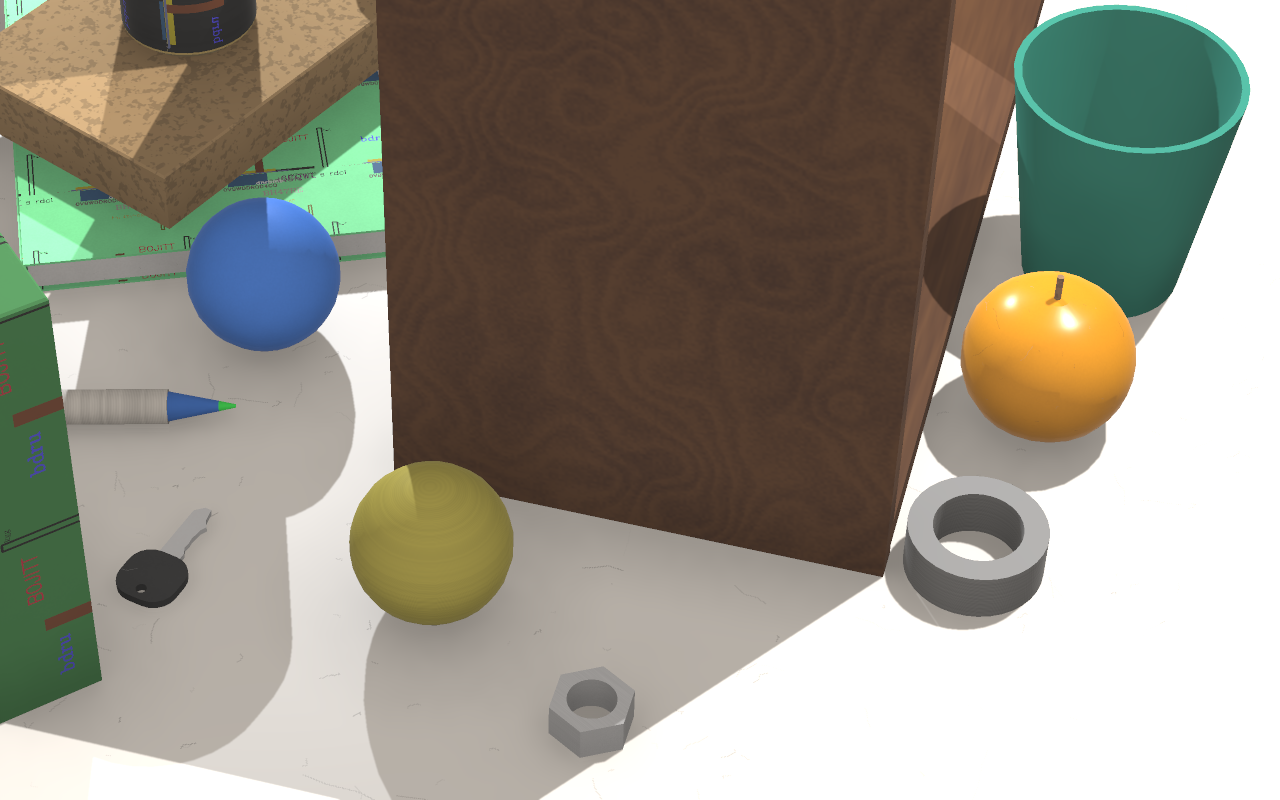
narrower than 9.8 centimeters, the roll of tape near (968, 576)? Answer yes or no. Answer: Yes.
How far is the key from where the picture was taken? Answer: 111.4 centimeters.
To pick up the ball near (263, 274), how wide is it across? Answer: 5.6 centimeters.
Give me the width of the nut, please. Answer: 2.8 centimeters.
